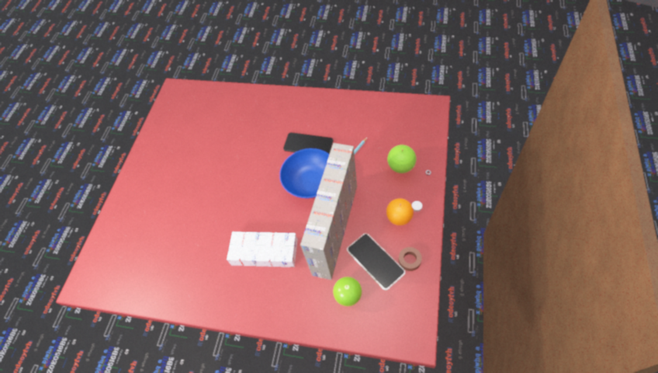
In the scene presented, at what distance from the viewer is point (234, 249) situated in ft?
3.707

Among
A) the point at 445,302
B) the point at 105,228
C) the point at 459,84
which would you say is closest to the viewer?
the point at 105,228

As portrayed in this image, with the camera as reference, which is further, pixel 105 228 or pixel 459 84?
pixel 459 84

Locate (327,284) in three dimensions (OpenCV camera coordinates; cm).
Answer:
(-0.5, 24.3, 109.8)

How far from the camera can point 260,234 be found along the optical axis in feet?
3.755

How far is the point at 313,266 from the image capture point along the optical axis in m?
1.048

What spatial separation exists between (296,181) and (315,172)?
0.061 m

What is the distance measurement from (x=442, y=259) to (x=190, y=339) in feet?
3.980

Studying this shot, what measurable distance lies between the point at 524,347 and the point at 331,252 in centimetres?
68.4

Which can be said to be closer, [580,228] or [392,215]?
[580,228]

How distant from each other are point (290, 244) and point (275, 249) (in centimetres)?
3.9

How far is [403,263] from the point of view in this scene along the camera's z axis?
1.087 meters

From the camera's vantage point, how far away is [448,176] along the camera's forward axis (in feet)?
7.588

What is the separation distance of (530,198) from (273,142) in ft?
2.666

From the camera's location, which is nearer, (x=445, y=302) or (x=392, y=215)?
(x=392, y=215)

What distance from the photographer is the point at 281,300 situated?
1.089 metres

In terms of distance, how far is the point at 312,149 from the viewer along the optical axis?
126.0 cm

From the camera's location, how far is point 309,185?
1.249 meters

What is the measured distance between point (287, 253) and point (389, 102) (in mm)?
585

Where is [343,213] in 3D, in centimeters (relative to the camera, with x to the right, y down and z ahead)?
(3.5, 6.6, 109.7)

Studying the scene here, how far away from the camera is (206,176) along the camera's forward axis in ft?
4.287

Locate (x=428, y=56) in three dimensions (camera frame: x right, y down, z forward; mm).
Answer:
(624, -814, 2777)

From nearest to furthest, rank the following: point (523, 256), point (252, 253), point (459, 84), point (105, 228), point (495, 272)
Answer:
point (252, 253)
point (105, 228)
point (523, 256)
point (495, 272)
point (459, 84)
